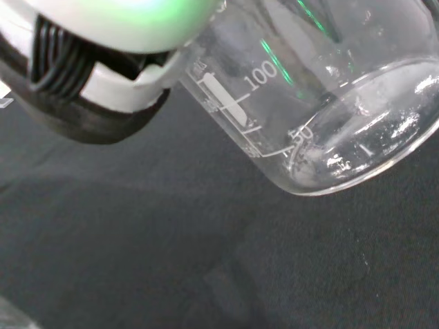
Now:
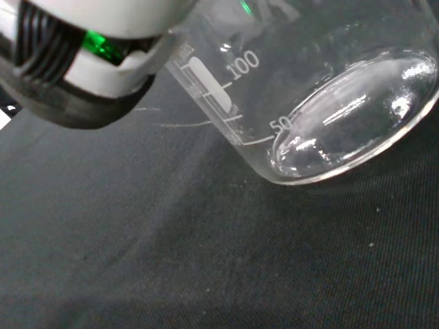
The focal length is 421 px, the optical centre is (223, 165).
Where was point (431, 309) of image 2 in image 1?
on the gripper
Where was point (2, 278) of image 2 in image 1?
[161, 180]
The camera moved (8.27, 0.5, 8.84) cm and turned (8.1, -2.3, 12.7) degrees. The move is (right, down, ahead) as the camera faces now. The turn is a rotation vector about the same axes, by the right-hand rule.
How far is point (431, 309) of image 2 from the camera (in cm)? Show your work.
In image 1: it moves with the camera, so can't triangulate
Depth ≈ 7.9 cm
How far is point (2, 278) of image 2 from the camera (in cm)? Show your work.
In image 1: (161, 180)
Lens distortion: small
Without the rotation = (161, 180) rotated by (-8.1, 2.3, -12.7) degrees = (189, 251)
Shift in x = 189 - 2 = 187 px
Pixels from centre = 189 - 223 = -34 px
Depth = (focal length · move right - pixels from centre · move ahead) / shift = (421 · 8.27 - (-34) · 8.84) / 187 = (3481.67 - (-300.56)) / 187 = 3782.23 / 187 = 20.2 cm
